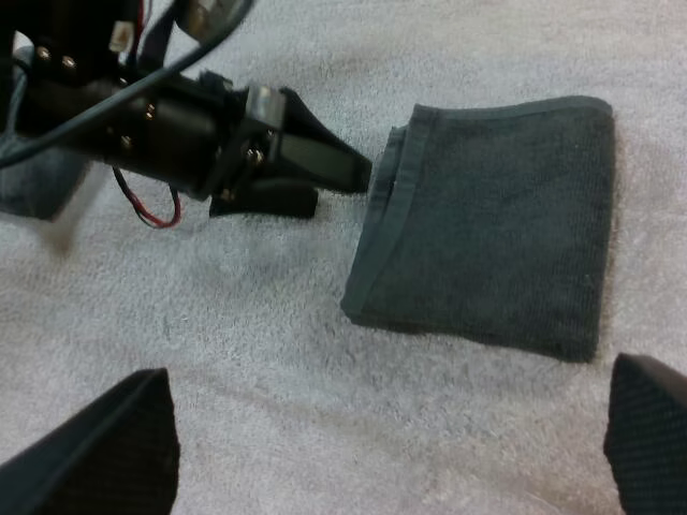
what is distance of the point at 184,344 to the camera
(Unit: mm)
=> 453 millimetres
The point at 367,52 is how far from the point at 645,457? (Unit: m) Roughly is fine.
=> 0.44 metres
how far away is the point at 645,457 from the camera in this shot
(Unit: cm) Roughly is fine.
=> 10 centimetres
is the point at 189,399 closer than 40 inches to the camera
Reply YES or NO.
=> YES
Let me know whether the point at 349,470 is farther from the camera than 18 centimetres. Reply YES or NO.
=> YES
